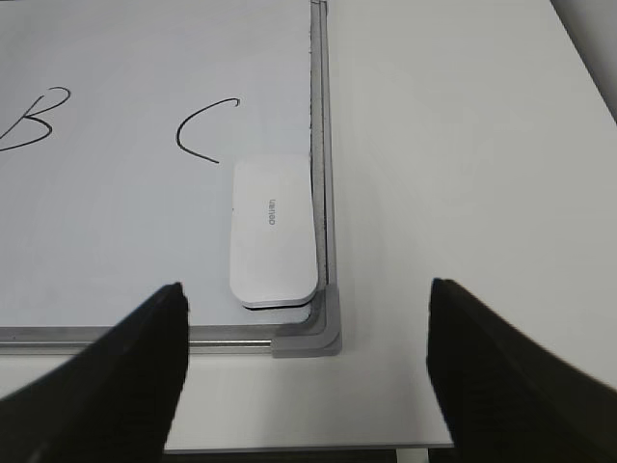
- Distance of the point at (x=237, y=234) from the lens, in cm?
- 36.4 centimetres
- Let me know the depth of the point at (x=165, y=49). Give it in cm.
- 51.4 centimetres
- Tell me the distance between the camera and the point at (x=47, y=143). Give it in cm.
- 43.9 centimetres
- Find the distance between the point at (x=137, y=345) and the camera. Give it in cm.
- 8.8 centimetres
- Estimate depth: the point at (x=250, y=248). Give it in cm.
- 35.6 centimetres
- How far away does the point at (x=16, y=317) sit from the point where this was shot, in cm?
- 34.2 centimetres
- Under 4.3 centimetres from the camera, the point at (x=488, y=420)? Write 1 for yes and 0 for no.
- 0
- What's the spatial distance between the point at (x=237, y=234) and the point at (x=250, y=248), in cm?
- 1.7 centimetres
